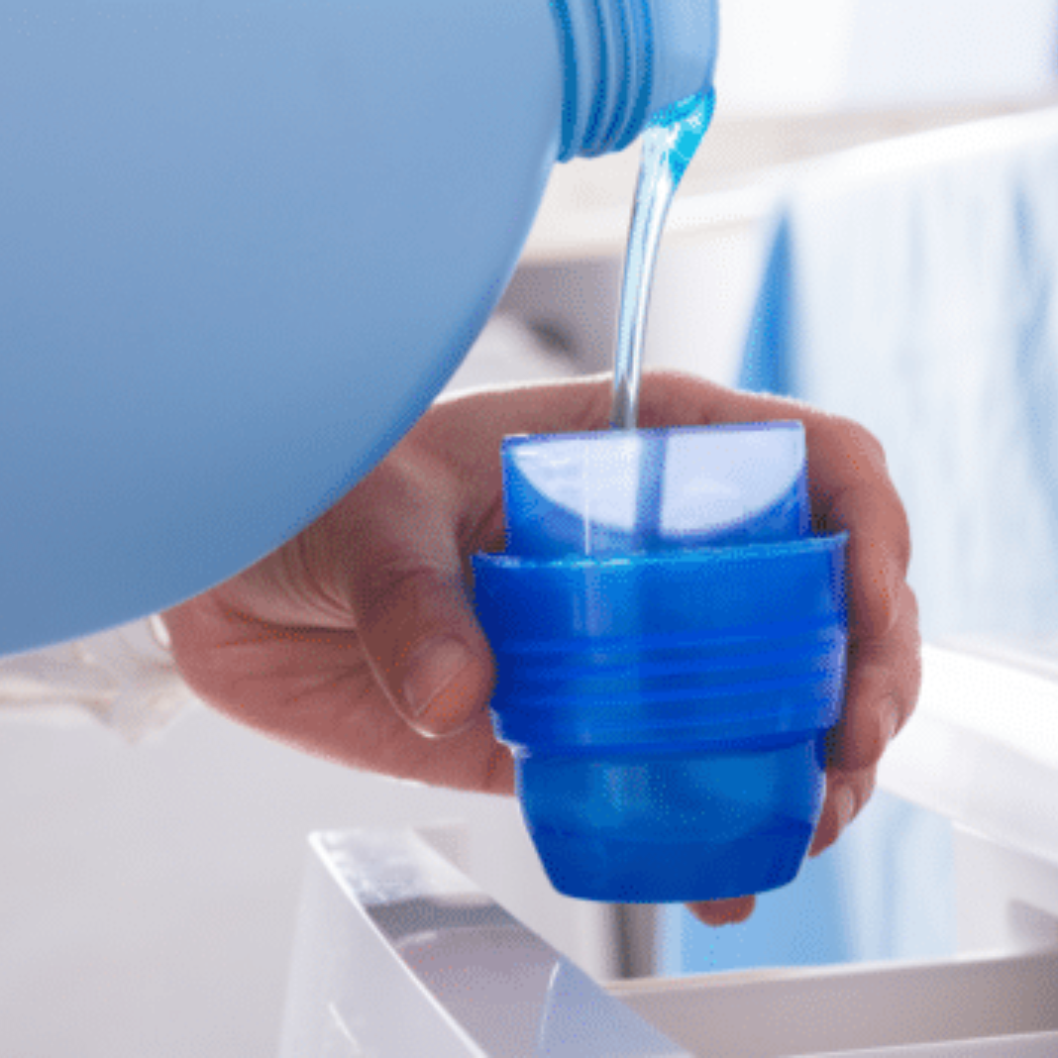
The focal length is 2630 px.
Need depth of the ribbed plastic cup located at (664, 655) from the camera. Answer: 17 in
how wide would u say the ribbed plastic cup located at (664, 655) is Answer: 2 in
